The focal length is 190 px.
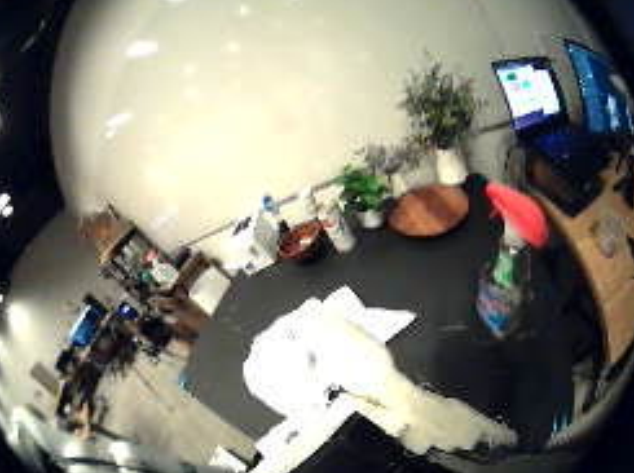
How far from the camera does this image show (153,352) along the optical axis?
195.5cm

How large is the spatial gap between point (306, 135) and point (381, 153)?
320 millimetres

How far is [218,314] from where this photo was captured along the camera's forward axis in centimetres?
76.9

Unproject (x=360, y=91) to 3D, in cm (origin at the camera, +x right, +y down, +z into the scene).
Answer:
(16.7, -51.9, 59.7)

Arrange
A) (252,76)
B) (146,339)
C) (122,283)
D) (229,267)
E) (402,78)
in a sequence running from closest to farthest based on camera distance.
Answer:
(402,78)
(252,76)
(229,267)
(146,339)
(122,283)

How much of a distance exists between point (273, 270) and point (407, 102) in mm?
806

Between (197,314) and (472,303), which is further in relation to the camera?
(197,314)

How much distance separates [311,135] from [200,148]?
25.01 inches

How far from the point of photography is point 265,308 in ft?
2.167

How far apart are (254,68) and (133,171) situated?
135.1 centimetres

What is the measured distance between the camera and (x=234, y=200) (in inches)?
43.15

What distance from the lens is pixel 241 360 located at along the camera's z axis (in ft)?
1.709

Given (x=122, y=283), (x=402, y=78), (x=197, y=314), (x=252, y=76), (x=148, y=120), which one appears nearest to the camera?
(x=402, y=78)

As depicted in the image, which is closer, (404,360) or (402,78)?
(404,360)

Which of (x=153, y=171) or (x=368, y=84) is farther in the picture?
(x=153, y=171)

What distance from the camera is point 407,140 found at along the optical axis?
0.667 meters

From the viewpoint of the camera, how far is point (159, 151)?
0.959 m

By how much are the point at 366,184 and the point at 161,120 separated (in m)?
1.185

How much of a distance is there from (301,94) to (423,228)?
648 mm

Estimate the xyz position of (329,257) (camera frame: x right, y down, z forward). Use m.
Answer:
(0.048, 0.075, 0.711)

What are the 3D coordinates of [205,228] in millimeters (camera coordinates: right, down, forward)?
(-835, -58, 1337)

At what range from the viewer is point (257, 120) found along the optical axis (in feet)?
2.468

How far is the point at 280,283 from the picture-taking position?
2.403 ft
